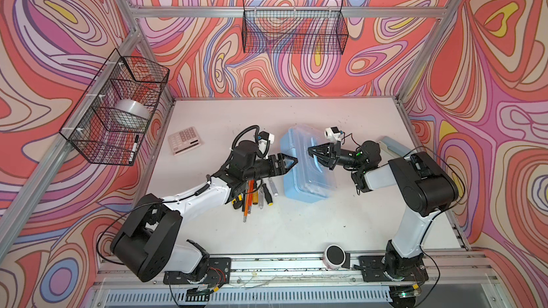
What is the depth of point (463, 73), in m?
0.86
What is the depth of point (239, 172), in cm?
67.0
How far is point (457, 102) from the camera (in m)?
0.89
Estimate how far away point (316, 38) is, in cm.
104.8
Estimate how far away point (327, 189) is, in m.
0.82
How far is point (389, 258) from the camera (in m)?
0.67
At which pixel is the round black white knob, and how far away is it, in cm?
(334, 257), 72.7 cm
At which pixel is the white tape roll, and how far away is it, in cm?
(133, 115), 71.3 cm
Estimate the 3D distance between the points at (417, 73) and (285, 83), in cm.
63.3
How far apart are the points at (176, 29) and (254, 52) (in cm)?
33.7
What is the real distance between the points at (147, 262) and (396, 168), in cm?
54.0
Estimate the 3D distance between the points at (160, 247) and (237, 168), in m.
0.28
